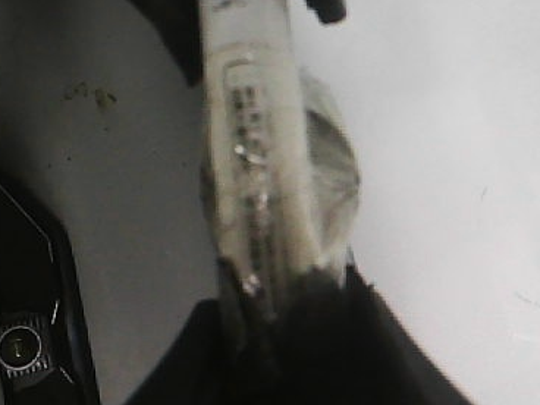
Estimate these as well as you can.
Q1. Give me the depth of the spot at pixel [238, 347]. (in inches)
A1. ~3.9in

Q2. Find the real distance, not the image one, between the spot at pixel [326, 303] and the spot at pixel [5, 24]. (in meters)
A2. ~1.144m

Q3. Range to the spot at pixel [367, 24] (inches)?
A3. ~16.0in

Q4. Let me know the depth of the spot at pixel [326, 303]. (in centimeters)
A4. ~10.7cm

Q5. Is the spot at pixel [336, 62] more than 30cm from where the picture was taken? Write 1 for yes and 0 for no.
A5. 1

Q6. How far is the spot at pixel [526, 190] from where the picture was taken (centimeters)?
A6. ~34.6cm

